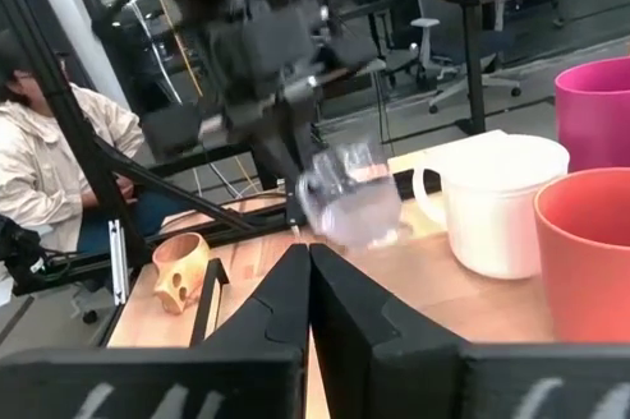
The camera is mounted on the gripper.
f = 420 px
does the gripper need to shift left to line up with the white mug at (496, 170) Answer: nope
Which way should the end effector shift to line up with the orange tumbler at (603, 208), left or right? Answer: Hmm, right.
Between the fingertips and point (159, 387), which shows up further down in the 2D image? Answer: Point (159, 387) is further down in the 2D image.
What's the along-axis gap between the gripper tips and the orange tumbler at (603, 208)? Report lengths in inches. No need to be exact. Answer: Roughly 5 in.
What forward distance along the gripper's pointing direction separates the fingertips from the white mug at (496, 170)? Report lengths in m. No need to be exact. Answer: 0.19 m forward.
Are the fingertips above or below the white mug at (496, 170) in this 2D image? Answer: The fingertips appear below the white mug at (496, 170) in the 2D image.
